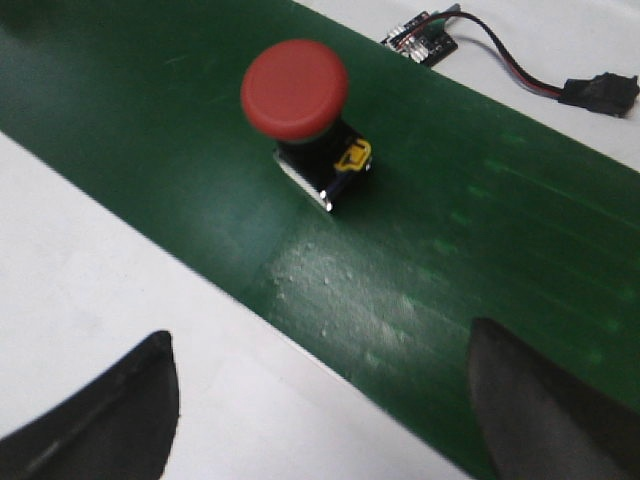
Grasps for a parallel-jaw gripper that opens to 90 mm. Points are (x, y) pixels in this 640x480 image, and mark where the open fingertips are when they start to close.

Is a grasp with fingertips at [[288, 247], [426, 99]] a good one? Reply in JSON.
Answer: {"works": false, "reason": "slips"}

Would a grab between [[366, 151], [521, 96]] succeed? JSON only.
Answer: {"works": false, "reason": "finger_hits_object"}

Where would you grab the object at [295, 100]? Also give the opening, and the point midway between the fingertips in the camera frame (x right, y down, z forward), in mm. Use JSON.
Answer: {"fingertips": [[236, 154], [380, 101]], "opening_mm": 59, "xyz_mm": [-3, -39, 191]}

